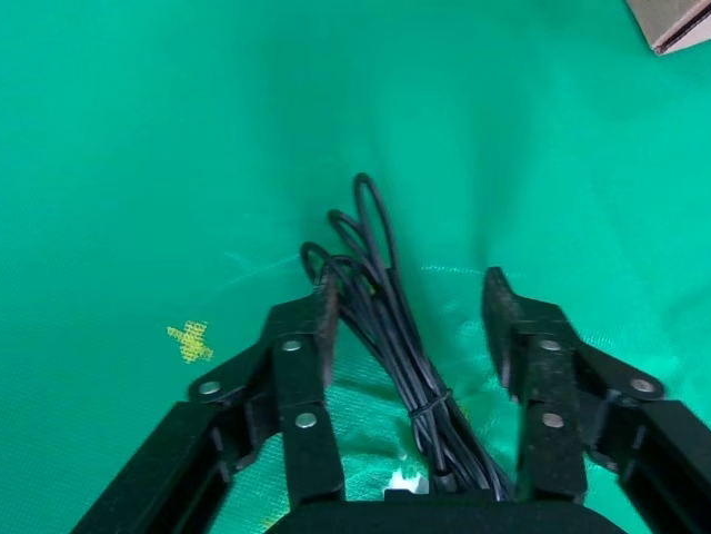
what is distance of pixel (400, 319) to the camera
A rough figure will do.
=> The camera is 154 mm from pixel (400, 319).
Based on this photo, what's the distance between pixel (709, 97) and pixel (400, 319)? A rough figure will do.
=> Estimated: 164 mm.
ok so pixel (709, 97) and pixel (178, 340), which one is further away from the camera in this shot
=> That would be pixel (709, 97).
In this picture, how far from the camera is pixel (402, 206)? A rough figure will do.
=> 171 mm.
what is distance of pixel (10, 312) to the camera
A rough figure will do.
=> 153 mm from the camera.
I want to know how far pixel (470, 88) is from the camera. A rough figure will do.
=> 182 mm.
